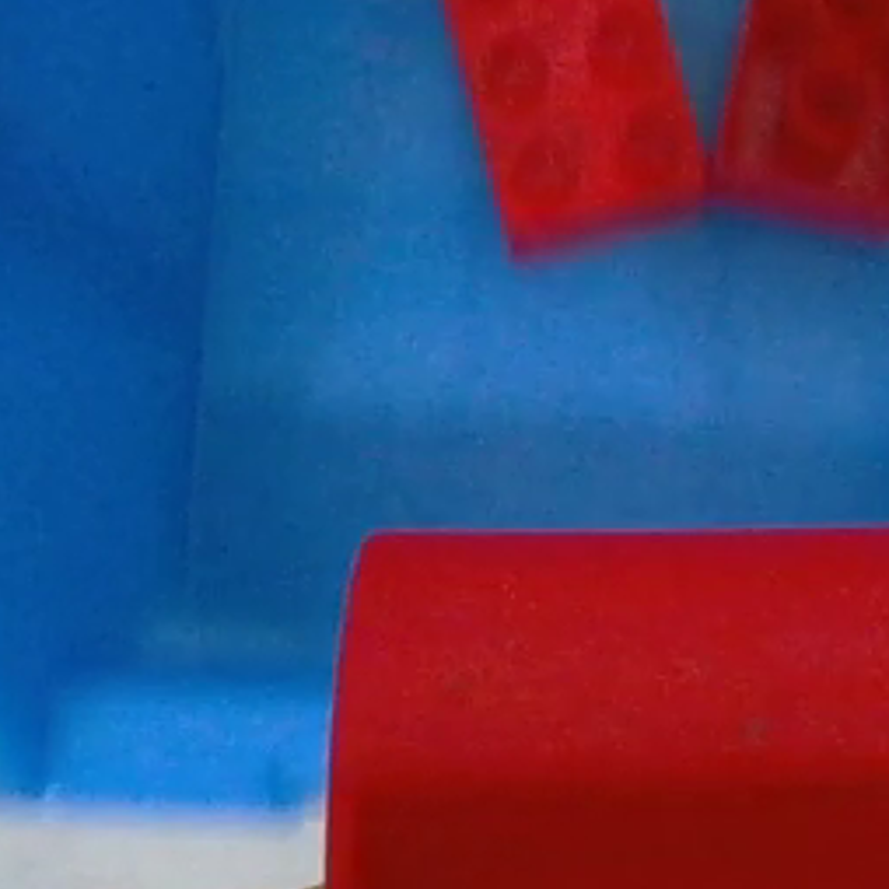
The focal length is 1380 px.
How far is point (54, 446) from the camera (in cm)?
15.9
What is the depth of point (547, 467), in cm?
22.0
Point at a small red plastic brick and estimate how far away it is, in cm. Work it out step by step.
Position in the image: (582, 106)
Edges: (461, 53), (660, 0)
Size in pixels = sqrt((660 - 461)^2 + (53 - 0)^2) = 206 px
Real size ≈ 3.1 cm
Distance = focal length * real size / size in pixels = 1380 * 3.1 / 206 = 20.8 cm
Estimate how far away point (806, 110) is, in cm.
20.8
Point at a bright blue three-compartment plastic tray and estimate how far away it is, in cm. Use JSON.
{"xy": [15, 271], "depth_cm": 14.7}
